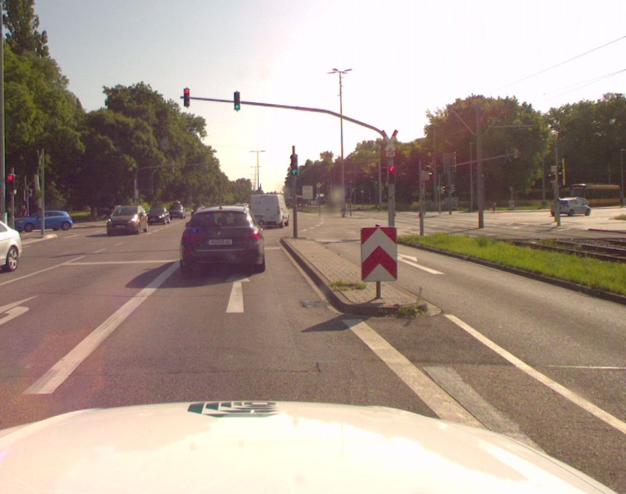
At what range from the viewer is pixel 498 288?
32.6 ft

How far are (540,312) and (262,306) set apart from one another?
373 centimetres

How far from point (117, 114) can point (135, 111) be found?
10.7 feet

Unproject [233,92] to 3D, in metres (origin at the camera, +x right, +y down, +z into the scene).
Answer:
(-3.77, -6.87, 23.55)

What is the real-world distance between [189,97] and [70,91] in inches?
1504

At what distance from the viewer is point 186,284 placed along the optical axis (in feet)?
33.1

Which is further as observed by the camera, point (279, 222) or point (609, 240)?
point (279, 222)

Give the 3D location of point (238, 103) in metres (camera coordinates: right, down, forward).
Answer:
(-3.60, -6.44, 23.75)

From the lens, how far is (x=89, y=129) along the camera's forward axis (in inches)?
2010

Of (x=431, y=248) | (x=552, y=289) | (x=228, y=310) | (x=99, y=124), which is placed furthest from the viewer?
(x=99, y=124)

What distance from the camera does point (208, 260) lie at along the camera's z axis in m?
10.7

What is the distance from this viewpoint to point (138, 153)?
177 ft

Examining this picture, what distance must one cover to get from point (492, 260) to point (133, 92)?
188 ft

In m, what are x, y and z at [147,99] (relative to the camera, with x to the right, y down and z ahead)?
(-20.42, -17.55, 61.34)

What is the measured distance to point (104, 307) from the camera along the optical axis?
7.76 m

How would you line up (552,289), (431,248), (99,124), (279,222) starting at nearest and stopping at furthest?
(552,289), (431,248), (279,222), (99,124)

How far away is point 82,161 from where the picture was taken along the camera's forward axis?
50611mm

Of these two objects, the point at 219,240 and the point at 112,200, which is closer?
the point at 219,240

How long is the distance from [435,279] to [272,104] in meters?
15.7

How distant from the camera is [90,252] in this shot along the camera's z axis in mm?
17405

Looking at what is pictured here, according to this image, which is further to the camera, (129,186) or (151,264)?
(129,186)

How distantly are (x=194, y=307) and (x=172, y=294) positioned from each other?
126cm

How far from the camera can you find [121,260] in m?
14.4
